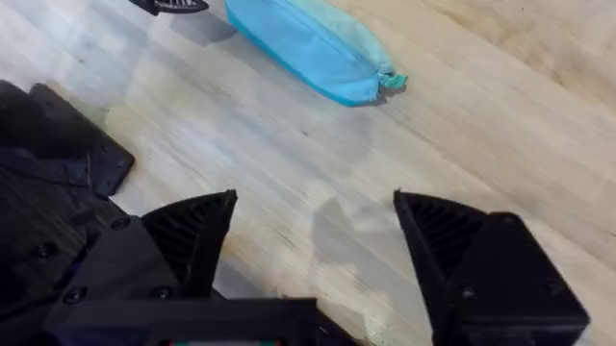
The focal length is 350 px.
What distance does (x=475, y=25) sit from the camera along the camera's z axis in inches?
16.29

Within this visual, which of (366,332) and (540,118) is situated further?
(366,332)

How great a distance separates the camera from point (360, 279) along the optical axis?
1.421 ft

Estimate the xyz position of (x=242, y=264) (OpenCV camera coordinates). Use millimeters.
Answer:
(-92, 128, 463)

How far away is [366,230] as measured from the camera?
433 mm

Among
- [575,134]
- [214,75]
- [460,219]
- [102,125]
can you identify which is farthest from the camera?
[102,125]

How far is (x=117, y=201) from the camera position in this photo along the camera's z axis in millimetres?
500

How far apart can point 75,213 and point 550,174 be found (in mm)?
1810

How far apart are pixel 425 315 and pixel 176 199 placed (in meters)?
0.35

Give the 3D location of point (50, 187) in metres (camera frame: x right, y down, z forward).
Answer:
(-1.208, 0.093, 1.623)

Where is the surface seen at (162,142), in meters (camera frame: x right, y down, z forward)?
(-0.209, -0.035, 0.489)

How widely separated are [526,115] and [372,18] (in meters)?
0.21

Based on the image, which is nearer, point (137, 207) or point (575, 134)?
point (575, 134)

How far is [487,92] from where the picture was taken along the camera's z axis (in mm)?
409

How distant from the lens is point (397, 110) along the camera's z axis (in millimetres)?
429

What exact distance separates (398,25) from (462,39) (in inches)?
3.01

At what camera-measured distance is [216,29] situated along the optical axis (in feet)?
1.57

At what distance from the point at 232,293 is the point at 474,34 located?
0.44 metres

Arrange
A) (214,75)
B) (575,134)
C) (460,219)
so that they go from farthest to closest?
(214,75), (575,134), (460,219)

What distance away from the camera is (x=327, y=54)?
37.5cm

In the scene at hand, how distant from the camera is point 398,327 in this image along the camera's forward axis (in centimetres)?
42.3

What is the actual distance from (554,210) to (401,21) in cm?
28.0

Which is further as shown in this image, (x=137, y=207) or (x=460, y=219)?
(x=137, y=207)
